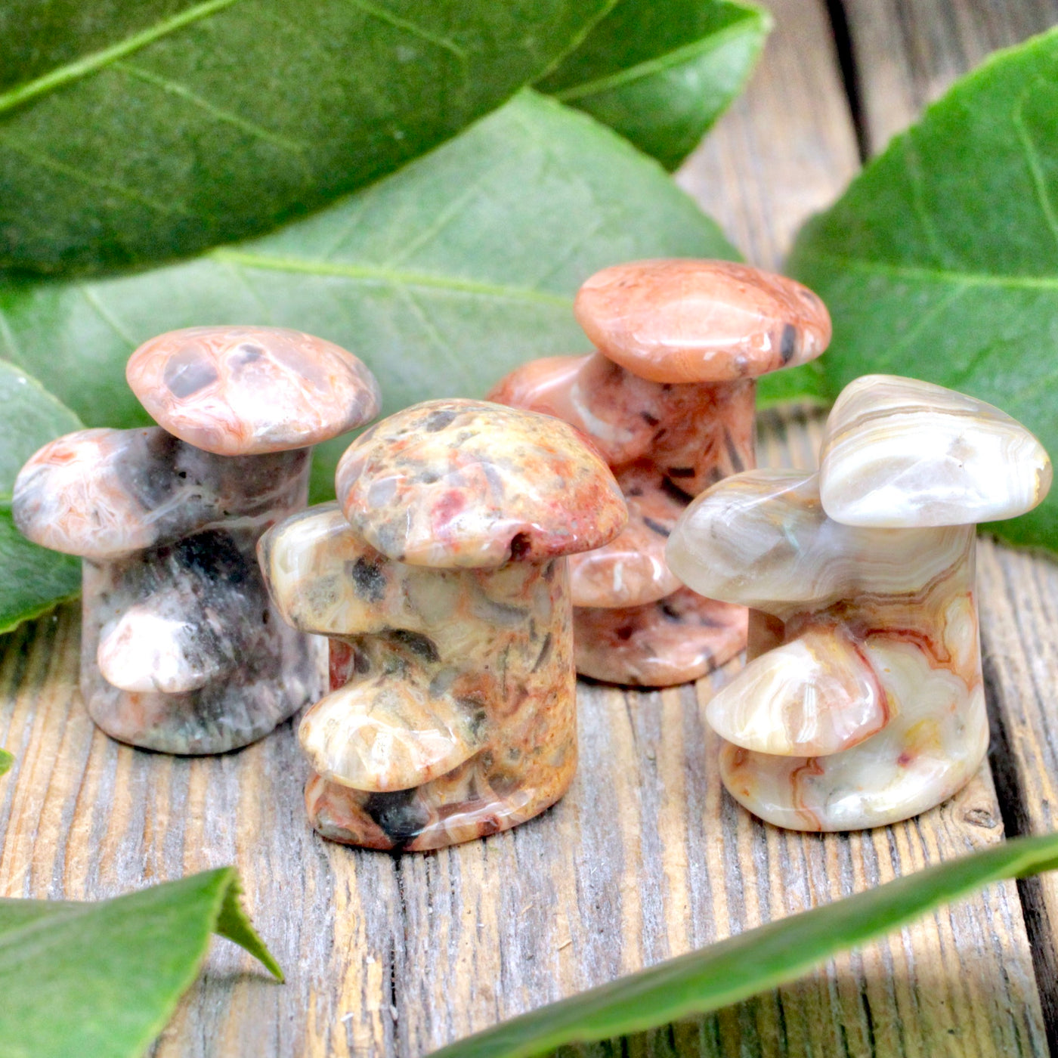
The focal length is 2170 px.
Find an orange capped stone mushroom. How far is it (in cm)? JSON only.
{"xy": [666, 441], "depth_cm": 18.8}
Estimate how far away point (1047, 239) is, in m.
0.202
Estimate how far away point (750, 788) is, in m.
0.174
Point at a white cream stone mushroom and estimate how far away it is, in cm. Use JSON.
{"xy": [860, 604], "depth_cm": 16.9}
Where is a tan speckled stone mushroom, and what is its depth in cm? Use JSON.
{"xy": [444, 622], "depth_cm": 16.5}
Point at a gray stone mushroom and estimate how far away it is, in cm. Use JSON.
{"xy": [193, 532], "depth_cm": 17.7}
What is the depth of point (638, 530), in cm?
18.7
